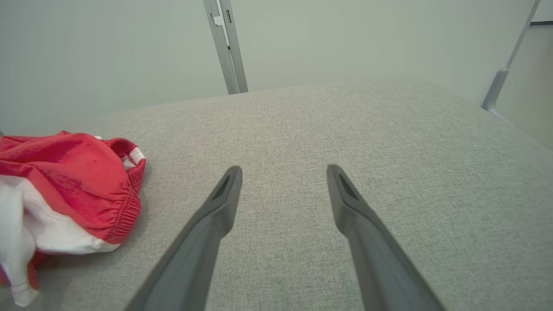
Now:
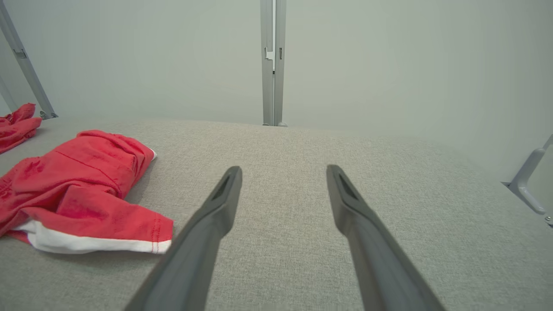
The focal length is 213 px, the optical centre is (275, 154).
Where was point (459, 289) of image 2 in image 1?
[438, 200]
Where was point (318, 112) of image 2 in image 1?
[283, 73]
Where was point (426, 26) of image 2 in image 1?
out of view
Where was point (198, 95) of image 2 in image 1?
[153, 82]
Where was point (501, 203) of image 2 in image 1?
[471, 115]
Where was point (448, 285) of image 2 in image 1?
[428, 199]
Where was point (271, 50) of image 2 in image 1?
[218, 14]
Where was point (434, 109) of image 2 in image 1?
[397, 45]
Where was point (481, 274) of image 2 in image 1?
[459, 182]
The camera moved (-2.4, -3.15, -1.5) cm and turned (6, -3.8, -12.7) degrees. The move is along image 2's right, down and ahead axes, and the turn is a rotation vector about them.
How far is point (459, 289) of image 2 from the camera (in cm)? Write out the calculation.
Match in image 1: (438, 200)
Lens distortion: too large to triangulate
Estimated depth: about 19.0 cm
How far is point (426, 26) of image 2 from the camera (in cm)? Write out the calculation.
Match in image 1: out of view, so can't triangulate
Estimated depth: about 57.4 cm
